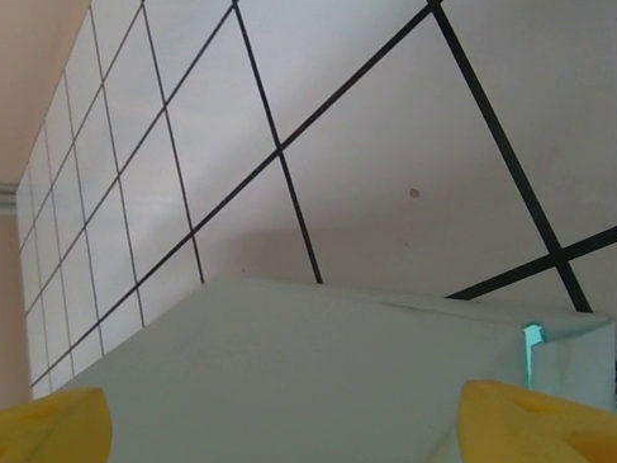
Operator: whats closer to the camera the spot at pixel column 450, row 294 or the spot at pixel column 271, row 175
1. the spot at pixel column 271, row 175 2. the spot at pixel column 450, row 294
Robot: 2
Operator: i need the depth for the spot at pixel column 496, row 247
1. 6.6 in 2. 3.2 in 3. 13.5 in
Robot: 1
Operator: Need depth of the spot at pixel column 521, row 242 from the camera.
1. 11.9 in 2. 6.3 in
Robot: 2
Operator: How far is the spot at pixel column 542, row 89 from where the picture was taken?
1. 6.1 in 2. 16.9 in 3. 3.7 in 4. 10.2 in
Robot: 1
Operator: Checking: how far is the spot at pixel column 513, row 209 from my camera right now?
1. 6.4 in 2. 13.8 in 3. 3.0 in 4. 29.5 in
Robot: 1
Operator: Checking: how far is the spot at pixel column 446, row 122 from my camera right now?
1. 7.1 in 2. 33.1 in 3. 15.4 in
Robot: 1
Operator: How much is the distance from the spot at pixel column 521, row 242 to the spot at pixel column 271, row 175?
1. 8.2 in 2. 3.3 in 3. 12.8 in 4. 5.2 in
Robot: 4
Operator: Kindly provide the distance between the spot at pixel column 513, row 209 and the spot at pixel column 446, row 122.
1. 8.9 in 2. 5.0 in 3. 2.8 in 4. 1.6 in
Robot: 4
